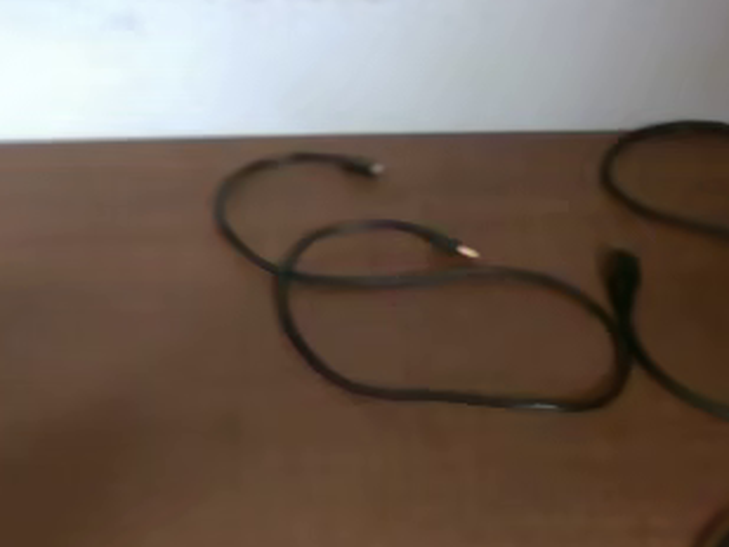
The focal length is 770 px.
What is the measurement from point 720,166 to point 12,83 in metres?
0.539

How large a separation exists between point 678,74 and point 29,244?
0.493 m

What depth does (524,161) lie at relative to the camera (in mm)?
596

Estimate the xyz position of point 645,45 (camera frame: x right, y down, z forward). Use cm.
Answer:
(20.6, -16.7, 57.2)

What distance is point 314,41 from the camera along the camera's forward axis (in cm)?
55.5

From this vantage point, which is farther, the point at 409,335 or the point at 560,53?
the point at 560,53

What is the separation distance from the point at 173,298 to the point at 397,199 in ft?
0.582

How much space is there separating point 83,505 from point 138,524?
1.28 inches

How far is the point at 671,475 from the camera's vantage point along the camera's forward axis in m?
0.416

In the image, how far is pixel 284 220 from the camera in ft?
1.790

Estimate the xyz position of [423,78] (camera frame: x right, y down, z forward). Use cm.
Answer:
(4.4, -14.6, 58.3)

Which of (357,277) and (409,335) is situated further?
(357,277)

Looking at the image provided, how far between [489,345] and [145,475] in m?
0.217

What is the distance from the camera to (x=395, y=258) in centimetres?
52.2

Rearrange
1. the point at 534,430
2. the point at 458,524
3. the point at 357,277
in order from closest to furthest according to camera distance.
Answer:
the point at 458,524
the point at 534,430
the point at 357,277

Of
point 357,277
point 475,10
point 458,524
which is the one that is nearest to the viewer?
point 458,524

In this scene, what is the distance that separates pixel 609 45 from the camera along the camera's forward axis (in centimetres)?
57.0

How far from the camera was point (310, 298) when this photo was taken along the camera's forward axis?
497 mm

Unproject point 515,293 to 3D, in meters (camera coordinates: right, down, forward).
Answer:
(0.098, 0.014, 0.504)

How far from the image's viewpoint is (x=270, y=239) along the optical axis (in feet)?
1.747

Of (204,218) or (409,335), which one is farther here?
(204,218)

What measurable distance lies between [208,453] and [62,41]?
32.1cm

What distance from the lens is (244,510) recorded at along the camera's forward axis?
0.396 meters
